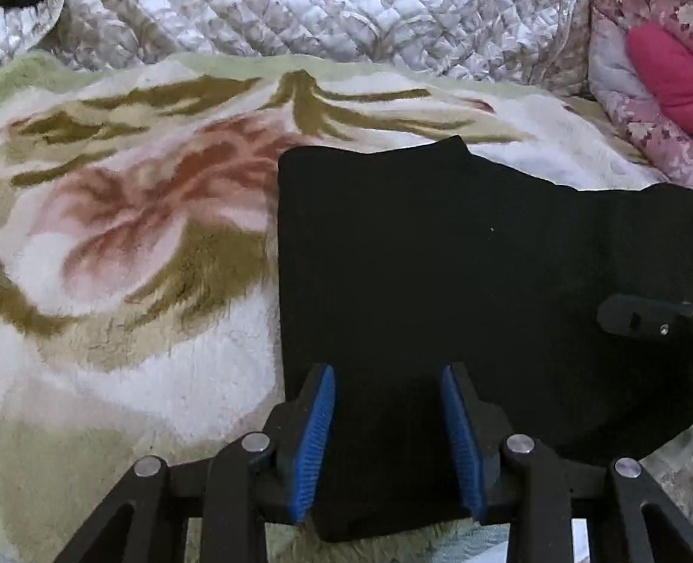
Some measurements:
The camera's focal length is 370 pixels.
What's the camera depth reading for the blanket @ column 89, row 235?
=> 0.186 m.
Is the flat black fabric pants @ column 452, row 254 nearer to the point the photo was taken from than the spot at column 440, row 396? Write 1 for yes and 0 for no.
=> 0
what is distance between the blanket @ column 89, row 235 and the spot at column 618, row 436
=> 0.295 m.
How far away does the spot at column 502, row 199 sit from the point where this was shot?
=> 0.212 m.
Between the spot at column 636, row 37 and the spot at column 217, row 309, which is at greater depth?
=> The spot at column 636, row 37.
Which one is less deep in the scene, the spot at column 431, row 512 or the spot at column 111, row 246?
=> The spot at column 431, row 512.
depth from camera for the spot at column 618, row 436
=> 0.116 m.
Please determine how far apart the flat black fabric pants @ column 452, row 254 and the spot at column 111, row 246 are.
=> 0.184 m.
